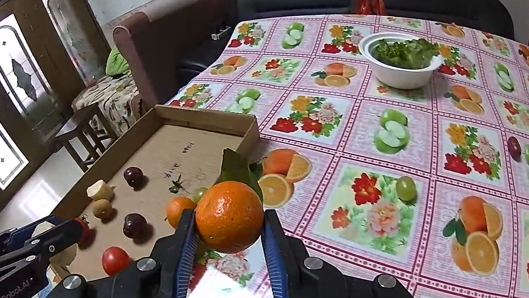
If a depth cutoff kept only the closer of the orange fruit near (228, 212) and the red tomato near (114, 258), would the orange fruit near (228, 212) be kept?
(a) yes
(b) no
a

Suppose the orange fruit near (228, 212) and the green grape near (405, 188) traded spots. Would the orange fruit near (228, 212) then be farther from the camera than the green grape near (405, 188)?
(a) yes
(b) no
a

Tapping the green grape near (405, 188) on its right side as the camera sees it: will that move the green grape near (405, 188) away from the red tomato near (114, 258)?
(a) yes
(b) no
b

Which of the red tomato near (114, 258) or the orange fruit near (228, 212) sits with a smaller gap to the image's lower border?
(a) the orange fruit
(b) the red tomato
b

